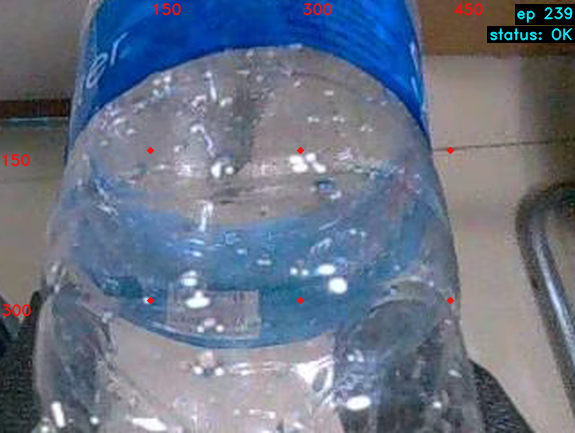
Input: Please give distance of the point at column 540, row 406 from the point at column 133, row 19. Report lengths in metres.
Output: 0.807 m.
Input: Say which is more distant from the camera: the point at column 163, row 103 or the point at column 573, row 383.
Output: The point at column 573, row 383.
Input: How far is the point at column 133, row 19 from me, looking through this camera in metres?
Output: 0.094 m.
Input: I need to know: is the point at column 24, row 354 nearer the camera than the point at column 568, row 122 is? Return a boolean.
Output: True
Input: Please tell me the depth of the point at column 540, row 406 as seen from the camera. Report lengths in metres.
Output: 0.812 m.
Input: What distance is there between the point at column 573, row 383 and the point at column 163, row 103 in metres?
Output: 0.825 m.
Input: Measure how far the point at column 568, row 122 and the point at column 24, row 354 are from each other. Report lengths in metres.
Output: 0.981 m.
